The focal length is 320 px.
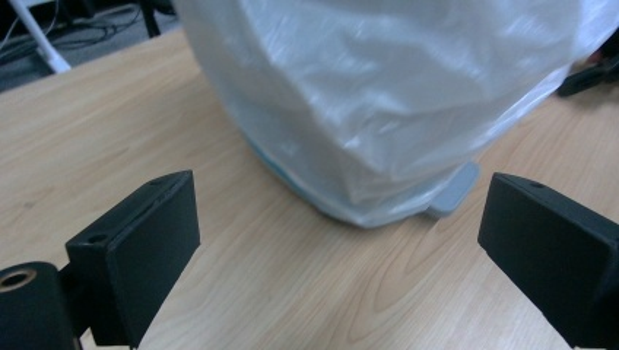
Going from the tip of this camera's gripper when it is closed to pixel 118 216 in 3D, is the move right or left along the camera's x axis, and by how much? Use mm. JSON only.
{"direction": "left", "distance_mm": 50}

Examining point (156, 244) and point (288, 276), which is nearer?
point (156, 244)

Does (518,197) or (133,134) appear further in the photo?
(133,134)

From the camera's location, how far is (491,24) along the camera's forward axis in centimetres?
11.7

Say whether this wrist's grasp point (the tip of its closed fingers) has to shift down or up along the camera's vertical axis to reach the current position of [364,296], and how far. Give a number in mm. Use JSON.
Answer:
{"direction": "down", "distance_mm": 81}

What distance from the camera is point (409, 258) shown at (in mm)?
247

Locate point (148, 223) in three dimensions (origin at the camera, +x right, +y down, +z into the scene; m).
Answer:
(-0.036, 0.011, 0.070)

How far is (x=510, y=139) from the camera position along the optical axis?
1.100 ft

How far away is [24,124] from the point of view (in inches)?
13.69

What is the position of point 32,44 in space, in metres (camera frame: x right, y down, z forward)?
(-1.353, -0.641, 1.539)

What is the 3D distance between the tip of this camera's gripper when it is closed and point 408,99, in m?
0.059

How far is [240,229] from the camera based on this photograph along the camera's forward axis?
266 mm

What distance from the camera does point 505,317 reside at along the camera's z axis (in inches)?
8.53

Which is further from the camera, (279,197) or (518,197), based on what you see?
(279,197)

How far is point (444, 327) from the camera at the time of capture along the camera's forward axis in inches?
8.43

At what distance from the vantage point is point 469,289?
0.755 feet

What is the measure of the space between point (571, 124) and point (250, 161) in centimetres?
35.5

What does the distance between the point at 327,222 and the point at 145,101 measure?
0.881 ft

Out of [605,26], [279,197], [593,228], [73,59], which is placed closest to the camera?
[593,228]

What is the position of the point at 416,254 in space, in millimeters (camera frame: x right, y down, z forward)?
(84, 62, 249)

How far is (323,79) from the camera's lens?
0.456ft

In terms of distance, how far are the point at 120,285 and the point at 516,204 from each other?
0.093m

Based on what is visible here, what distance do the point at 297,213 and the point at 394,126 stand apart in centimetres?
14.7

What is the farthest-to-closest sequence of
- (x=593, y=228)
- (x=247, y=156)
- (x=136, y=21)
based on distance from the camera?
(x=136, y=21) > (x=247, y=156) > (x=593, y=228)

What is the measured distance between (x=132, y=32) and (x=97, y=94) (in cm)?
161.9

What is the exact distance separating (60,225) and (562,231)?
33.3 cm

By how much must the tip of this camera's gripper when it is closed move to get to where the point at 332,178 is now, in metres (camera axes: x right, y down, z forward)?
(0.005, -0.005, 0.089)
